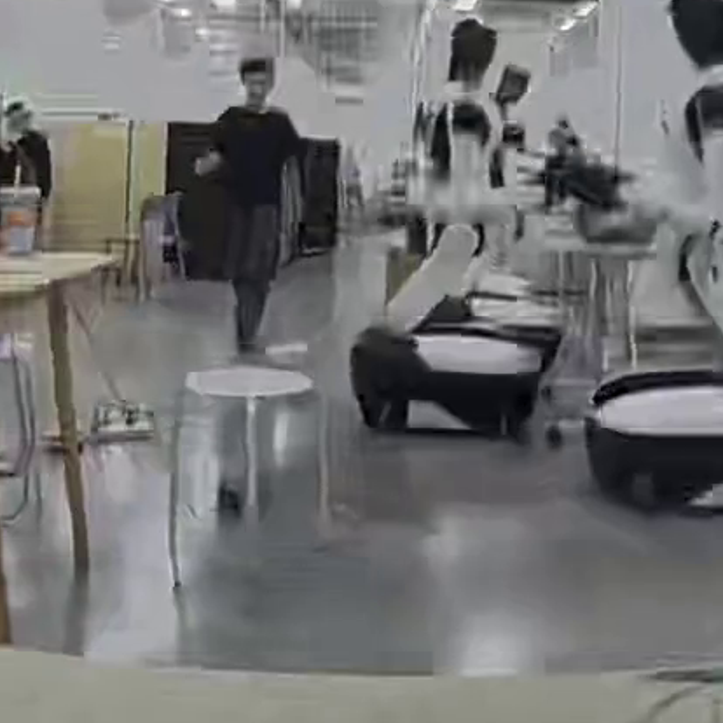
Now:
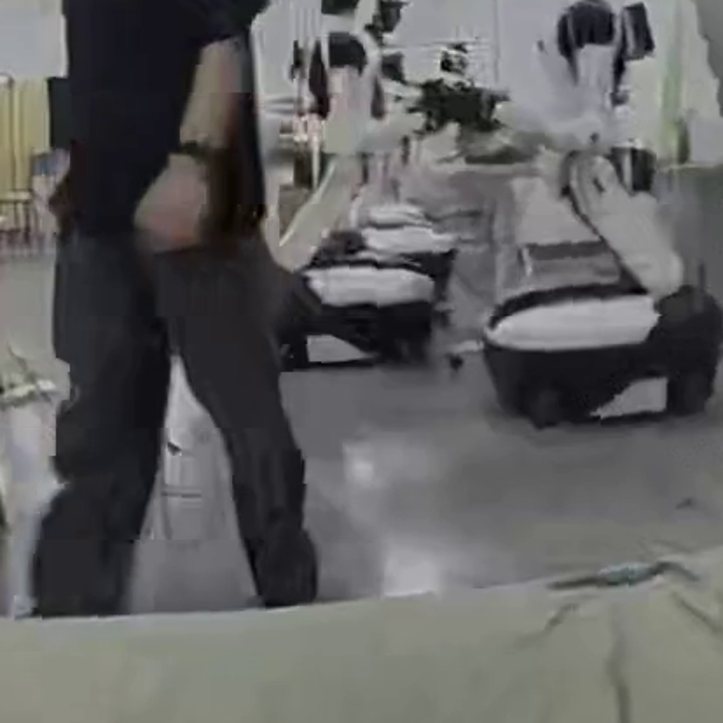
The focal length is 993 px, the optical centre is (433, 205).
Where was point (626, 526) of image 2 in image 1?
[717, 621]
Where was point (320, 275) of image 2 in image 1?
[426, 340]
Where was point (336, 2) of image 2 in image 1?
[461, 69]
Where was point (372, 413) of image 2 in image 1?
[467, 484]
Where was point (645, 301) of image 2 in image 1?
out of view
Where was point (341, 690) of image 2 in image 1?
out of view
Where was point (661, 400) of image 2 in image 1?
out of view
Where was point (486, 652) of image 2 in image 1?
out of view
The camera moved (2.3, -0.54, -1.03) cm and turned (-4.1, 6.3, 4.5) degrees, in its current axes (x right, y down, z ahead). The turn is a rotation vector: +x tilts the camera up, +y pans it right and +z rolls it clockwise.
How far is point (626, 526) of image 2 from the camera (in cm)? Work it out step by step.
In image 1: (717, 621)
Lens distortion: too large to triangulate
Depth ~ 217.7 cm
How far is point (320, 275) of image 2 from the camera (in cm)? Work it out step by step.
In image 1: (426, 340)
Lens distortion: small
Corrected for the turn = (426, 340) rotated by (4.1, -6.3, -4.5) degrees = (325, 273)
Shift in x = 325 - 320 = 5 px, too small to triangulate
Depth ~ 364.4 cm
